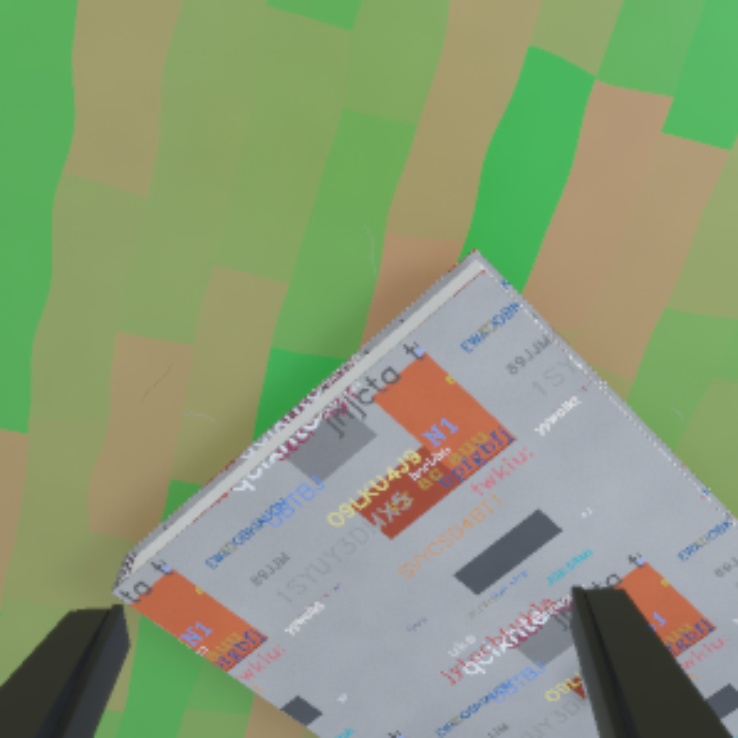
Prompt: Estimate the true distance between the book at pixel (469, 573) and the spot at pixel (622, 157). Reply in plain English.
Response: distance from the book at pixel (469, 573) to the spot at pixel (622, 157) is roughly 111 millimeters

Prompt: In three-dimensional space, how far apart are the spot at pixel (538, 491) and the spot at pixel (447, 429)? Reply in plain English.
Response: The actual distance between the spot at pixel (538, 491) and the spot at pixel (447, 429) is close to 30 millimeters.

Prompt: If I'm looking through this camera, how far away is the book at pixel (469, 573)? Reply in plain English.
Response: The range from the camera to the book at pixel (469, 573) is 215 millimeters.

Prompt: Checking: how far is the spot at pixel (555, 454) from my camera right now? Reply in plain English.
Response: From where the picture was taken, the spot at pixel (555, 454) is about 198 millimeters away.

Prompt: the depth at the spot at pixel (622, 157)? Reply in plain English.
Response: From the lens, the spot at pixel (622, 157) is about 178 millimeters away.

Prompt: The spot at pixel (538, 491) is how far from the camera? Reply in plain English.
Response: From the viewpoint of this photo, the spot at pixel (538, 491) is 203 millimeters away.

